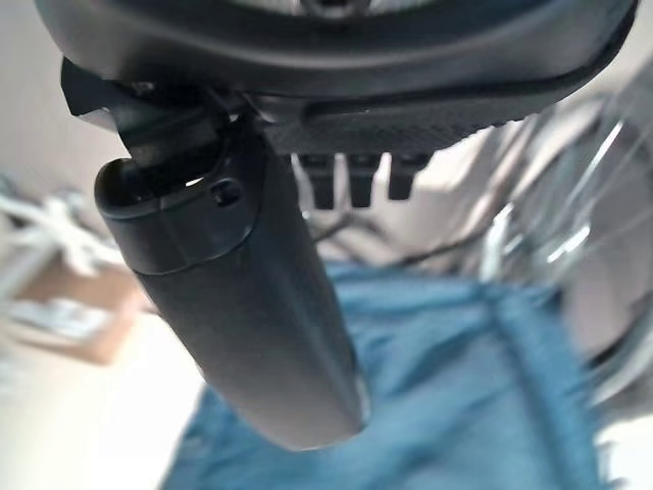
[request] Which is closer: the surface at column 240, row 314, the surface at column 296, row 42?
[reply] The surface at column 296, row 42
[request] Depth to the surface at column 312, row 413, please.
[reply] Roughly 0.100 m
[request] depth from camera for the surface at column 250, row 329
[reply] Roughly 0.070 m
